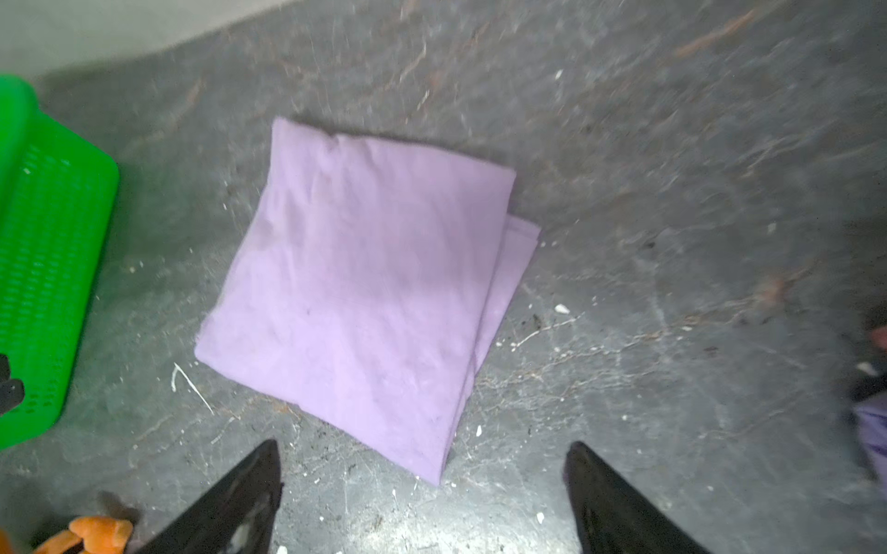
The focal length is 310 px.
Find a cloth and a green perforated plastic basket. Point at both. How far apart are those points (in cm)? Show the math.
Cloth: at (380, 262), depth ≈ 25.5 cm
Green perforated plastic basket: at (60, 177), depth ≈ 31.2 cm
Offset across the image ≈ 34.1 cm
Depth offset = 31.2 - 25.5 = 5.7 cm
Distance = sqrt(offset across the image^2 + depth offset^2) = sqrt(34.1^2 + 5.7^2) = 34.6 cm
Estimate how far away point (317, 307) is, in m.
0.250
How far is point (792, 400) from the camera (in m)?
0.182
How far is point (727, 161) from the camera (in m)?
0.209
